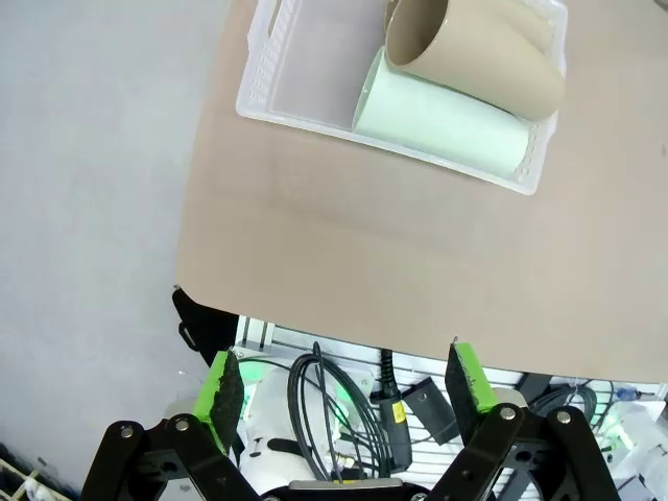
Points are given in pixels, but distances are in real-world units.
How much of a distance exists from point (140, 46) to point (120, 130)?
13.10 inches

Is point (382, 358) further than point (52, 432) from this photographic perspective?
No

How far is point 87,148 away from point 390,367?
1.375 m

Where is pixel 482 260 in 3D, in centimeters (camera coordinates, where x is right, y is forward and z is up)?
(17.4, 41.8, -0.6)

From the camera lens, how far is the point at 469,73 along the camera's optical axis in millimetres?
255

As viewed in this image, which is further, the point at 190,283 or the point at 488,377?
the point at 488,377

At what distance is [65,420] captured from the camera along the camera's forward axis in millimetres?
1606

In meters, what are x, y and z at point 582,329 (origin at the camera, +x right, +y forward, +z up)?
(0.348, 0.441, -0.103)

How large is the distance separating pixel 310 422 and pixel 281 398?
0.215 ft

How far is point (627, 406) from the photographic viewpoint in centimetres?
64.3

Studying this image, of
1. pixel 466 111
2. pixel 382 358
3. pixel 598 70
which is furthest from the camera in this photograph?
pixel 382 358

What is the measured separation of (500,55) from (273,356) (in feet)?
1.730

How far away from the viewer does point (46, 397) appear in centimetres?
156.1

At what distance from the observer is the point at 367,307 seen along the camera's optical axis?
433 millimetres

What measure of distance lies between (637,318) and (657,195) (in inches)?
7.39

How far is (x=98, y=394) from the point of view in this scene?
5.046ft

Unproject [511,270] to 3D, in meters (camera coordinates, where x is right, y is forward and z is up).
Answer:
(0.214, 0.421, -0.019)

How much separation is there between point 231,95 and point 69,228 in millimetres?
1364

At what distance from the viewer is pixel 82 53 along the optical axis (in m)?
1.127

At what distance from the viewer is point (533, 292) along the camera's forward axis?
1.402ft

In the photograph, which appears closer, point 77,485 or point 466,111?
point 466,111

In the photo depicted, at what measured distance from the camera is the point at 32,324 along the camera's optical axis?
1.432 m

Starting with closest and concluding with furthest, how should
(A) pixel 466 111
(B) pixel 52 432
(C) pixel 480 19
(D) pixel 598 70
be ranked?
1. (C) pixel 480 19
2. (A) pixel 466 111
3. (D) pixel 598 70
4. (B) pixel 52 432
